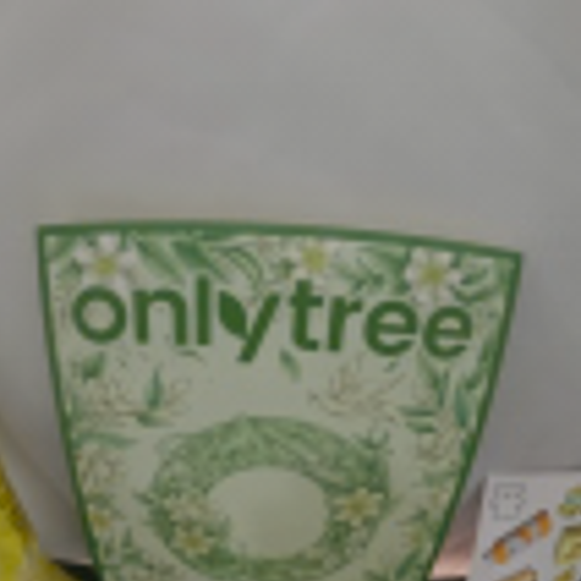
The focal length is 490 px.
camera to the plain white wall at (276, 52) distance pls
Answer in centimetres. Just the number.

17.0

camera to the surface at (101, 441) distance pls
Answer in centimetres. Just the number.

20.9

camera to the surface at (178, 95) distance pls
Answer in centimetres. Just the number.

17.6

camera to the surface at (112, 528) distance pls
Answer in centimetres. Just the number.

22.5

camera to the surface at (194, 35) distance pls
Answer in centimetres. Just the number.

16.6

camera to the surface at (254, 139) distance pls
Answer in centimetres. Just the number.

18.5

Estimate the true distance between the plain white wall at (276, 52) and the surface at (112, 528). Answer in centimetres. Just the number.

24.7

